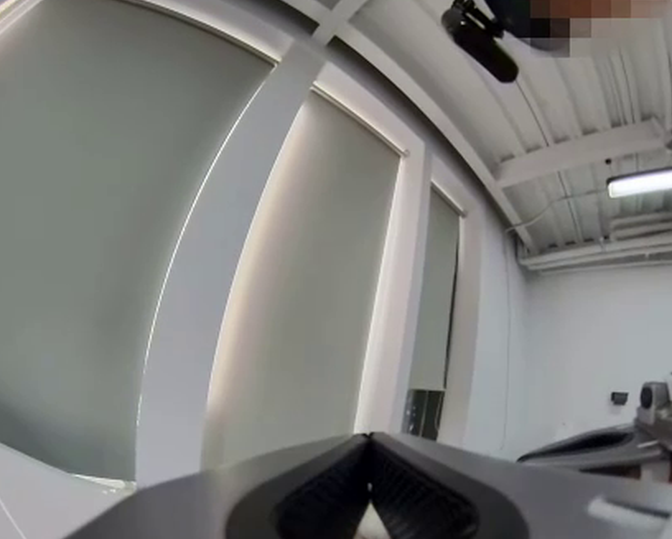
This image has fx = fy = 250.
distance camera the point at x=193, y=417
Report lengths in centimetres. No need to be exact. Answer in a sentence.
Relative to the camera, the point at x=193, y=417 sits at a depth of 64 centimetres.
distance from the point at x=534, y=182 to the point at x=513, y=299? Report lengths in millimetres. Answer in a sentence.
The point at x=534, y=182 and the point at x=513, y=299 sit about 1185 millimetres from each other.
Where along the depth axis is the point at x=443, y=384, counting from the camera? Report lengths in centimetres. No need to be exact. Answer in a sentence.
The point at x=443, y=384 has a depth from the camera of 159 centimetres.
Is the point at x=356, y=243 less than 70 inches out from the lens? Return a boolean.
True
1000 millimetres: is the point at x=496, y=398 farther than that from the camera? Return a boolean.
True
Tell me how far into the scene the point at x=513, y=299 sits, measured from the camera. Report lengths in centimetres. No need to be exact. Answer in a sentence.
The depth of the point at x=513, y=299 is 218 centimetres.
